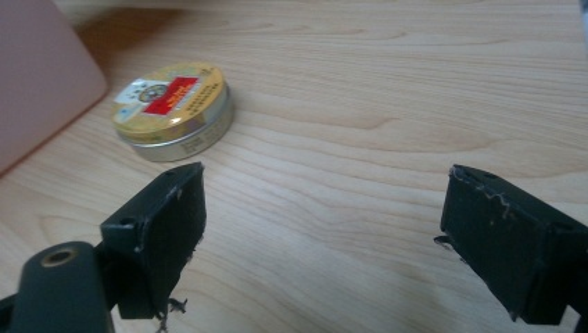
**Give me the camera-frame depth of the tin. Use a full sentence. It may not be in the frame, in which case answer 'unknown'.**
Relative to the camera, the tin sits at a depth of 167 millimeters.

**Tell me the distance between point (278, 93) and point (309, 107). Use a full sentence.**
Point (278, 93) and point (309, 107) sit about 28 millimeters from each other.

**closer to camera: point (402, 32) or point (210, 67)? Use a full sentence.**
Between point (402, 32) and point (210, 67), the one closer to the camera is point (210, 67).

